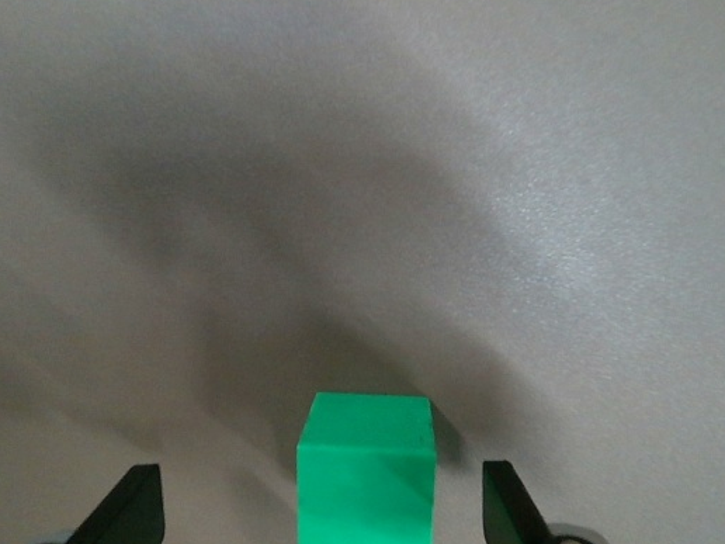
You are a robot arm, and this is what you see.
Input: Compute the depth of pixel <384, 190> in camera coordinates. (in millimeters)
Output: Approximately 146 millimeters.
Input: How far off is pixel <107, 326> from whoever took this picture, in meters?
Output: Approximately 0.160 meters.
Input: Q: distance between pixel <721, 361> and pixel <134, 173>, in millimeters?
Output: Approximately 170 millimeters.
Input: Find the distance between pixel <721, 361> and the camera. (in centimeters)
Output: Approximately 14.8 centimeters.
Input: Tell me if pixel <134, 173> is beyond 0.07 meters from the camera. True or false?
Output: True.
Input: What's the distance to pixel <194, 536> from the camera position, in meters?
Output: Approximately 0.171 meters.
